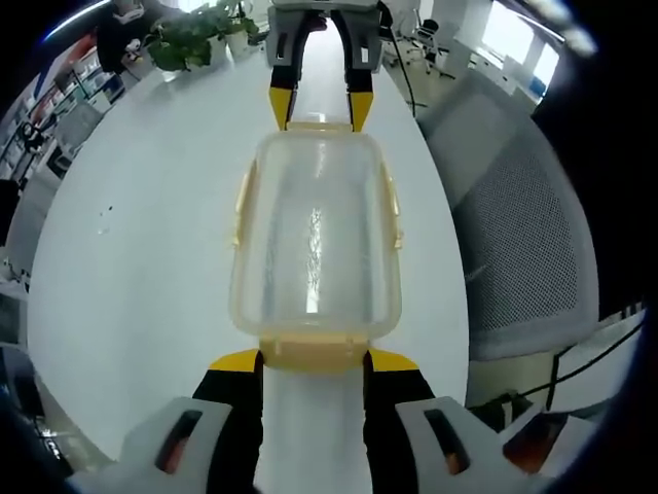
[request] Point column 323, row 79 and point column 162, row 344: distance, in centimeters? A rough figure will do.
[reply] It comes to 59 centimeters.
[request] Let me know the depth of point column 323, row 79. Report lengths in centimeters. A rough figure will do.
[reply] The depth is 40 centimeters.
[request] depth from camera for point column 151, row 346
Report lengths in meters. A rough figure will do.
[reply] It's 0.19 meters away.
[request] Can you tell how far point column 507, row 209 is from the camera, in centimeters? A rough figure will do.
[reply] About 21 centimeters.
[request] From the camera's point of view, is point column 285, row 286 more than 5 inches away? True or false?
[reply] True
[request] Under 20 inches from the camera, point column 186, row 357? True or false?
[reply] True
